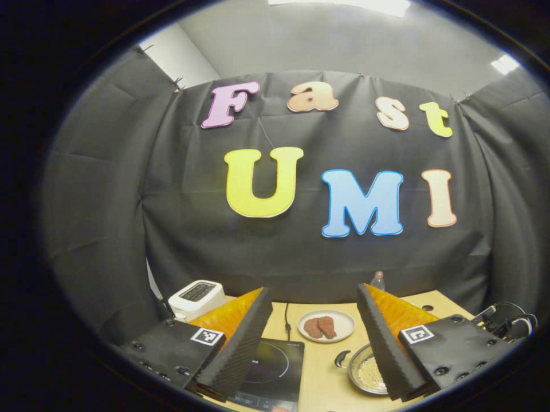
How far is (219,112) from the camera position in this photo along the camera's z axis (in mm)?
850

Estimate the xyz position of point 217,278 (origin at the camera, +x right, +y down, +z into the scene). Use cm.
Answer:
(-29.4, 39.7, 80.4)

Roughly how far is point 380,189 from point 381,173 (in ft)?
0.25

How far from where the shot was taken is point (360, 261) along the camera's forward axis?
0.69 metres

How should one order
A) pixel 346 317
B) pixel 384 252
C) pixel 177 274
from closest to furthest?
pixel 346 317, pixel 384 252, pixel 177 274

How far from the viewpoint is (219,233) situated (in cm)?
79.7

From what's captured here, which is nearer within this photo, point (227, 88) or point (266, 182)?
point (266, 182)

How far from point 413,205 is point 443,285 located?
545 mm

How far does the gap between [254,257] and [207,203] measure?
1.124 feet

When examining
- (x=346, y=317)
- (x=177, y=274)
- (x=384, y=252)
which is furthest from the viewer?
(x=177, y=274)

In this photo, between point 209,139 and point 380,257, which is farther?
point 209,139

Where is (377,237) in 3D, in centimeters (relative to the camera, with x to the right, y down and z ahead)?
(43.0, 15.3, 67.5)

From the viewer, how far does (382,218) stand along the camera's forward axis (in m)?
0.67

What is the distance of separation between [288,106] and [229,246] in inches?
31.88

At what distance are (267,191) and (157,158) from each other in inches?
27.16

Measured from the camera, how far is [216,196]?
798mm

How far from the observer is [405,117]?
0.67 meters

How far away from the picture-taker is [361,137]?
700 mm

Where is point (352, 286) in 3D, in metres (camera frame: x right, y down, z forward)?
(0.335, 0.422, 0.698)

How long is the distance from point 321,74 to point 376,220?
0.98m

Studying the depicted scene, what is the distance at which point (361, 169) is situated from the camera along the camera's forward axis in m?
0.70

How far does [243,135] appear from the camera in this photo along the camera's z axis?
0.80 metres
